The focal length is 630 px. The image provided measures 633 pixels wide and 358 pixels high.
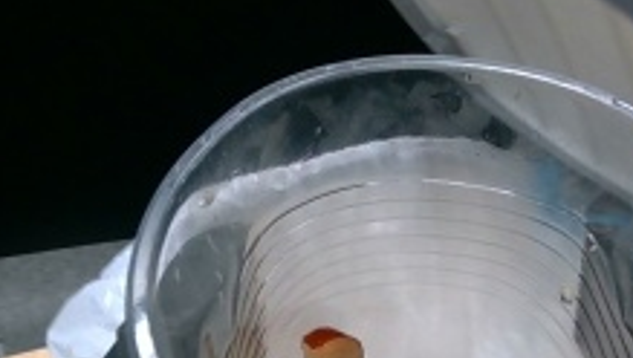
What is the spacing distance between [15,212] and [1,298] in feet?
1.16

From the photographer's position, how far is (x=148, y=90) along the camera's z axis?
115.9cm

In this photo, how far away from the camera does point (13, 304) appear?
1.46m

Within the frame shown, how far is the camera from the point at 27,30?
1.04 meters

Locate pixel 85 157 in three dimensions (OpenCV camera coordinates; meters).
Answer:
(-0.424, -0.038, 1.199)

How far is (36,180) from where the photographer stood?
119.8 centimetres

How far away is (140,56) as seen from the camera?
1.12 meters

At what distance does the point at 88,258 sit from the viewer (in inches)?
62.30

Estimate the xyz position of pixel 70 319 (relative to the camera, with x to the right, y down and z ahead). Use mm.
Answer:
(-97, 56, 254)

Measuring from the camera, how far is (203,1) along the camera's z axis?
1.10 m

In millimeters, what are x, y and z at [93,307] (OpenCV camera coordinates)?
(-86, 50, 247)

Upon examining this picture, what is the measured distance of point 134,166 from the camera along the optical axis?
1.24m

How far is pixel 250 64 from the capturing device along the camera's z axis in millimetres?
1186
